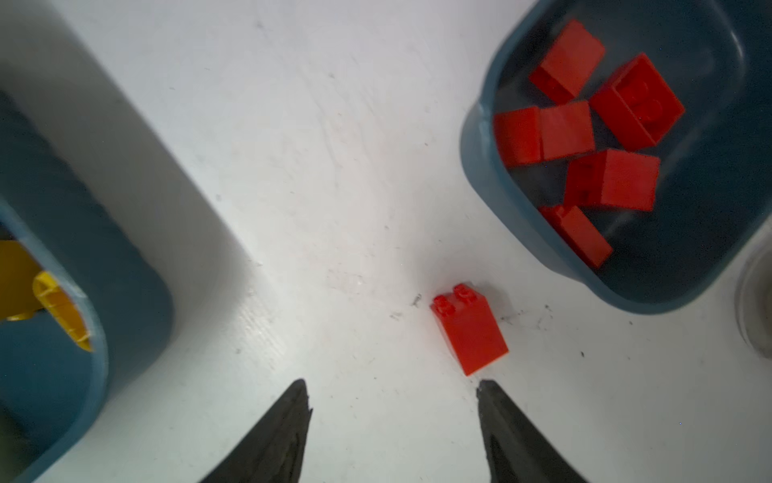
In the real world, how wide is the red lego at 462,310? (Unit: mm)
32
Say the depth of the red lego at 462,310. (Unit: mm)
166
